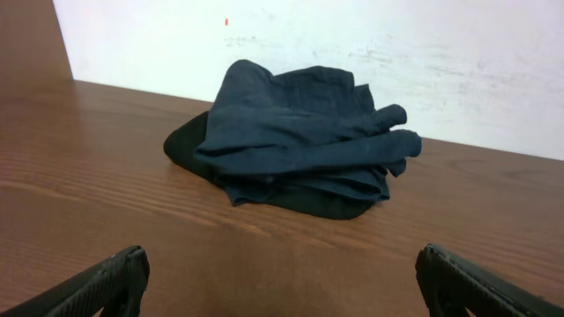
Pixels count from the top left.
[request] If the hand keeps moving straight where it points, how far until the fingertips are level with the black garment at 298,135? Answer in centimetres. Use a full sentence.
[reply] Looking down the gripper's axis, the fingertips are behind the black garment at 298,135 by 22.5 centimeters.
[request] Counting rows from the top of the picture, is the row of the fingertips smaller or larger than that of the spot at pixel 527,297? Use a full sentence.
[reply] The row number is smaller for the fingertips.
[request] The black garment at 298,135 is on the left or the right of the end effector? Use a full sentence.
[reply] The side of the gripper that the black garment at 298,135 is on is the right.
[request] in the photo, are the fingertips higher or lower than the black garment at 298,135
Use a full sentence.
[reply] In the photo, the fingertips appear lower than the black garment at 298,135.
